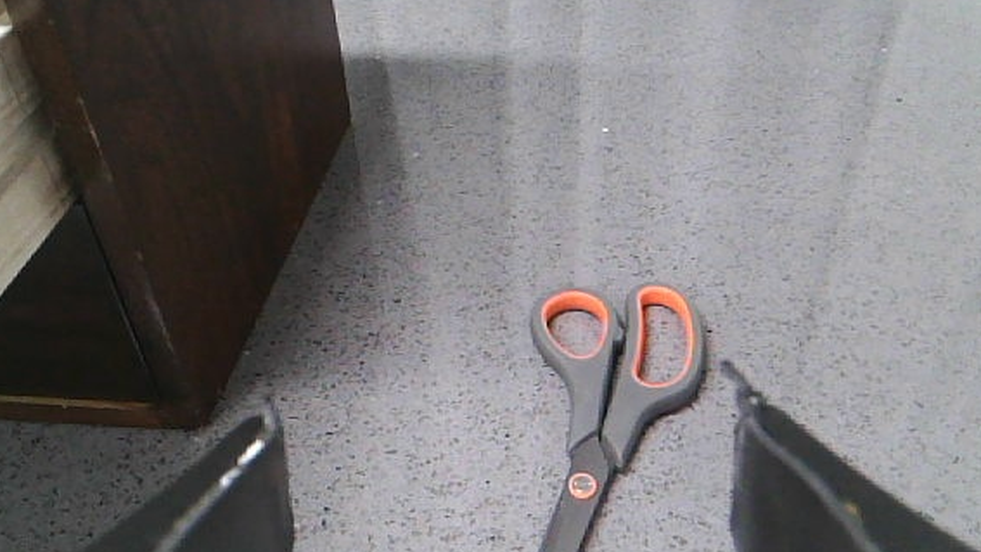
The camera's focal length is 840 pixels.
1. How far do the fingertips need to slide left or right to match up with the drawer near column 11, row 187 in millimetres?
144 millimetres to the left
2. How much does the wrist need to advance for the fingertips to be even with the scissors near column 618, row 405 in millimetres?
around 198 millimetres
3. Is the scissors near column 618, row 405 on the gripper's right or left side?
right
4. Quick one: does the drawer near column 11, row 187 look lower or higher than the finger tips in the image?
higher
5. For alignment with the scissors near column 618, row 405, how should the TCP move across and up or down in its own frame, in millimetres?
45 millimetres to the right; 112 millimetres down
